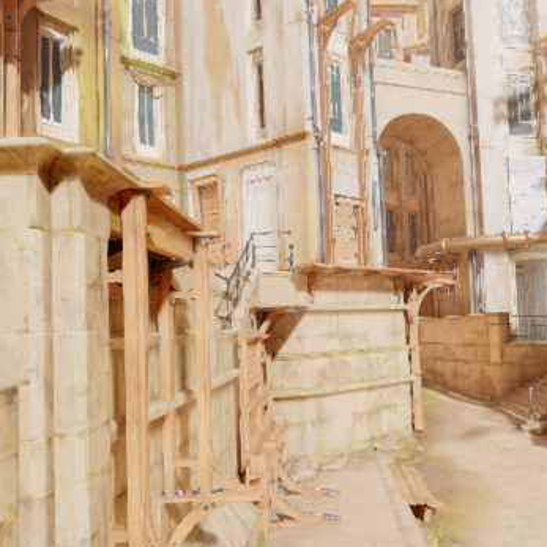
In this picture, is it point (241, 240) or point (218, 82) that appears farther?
point (218, 82)

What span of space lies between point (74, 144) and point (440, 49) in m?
17.1

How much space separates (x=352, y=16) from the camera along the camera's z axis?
18.3m

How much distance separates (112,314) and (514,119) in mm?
21003

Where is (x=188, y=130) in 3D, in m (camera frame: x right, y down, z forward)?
(-3.08, -5.36, 19.87)

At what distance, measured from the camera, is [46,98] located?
1443 cm

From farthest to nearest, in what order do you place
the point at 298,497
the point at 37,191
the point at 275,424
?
the point at 275,424 → the point at 298,497 → the point at 37,191

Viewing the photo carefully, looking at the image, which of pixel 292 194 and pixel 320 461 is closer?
pixel 320 461

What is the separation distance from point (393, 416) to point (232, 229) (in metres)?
8.38

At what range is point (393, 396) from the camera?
14478 mm

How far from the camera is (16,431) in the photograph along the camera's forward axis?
2710 mm

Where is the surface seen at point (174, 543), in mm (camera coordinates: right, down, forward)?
(-953, 2663, 4956)

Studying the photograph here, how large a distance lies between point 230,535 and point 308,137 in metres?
12.3

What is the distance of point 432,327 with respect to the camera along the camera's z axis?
21.4 m

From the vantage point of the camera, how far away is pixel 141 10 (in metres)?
20.3

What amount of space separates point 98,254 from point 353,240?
48.1ft

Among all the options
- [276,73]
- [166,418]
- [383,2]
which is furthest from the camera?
[383,2]

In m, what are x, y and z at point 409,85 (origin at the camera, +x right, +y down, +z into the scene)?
(5.48, -7.40, 19.99)

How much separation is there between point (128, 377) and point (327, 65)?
628 inches

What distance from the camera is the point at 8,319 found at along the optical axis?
2799mm

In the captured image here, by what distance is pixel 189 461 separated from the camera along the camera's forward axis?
5.03m

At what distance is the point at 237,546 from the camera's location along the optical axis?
685 centimetres

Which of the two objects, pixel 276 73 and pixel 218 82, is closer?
pixel 276 73
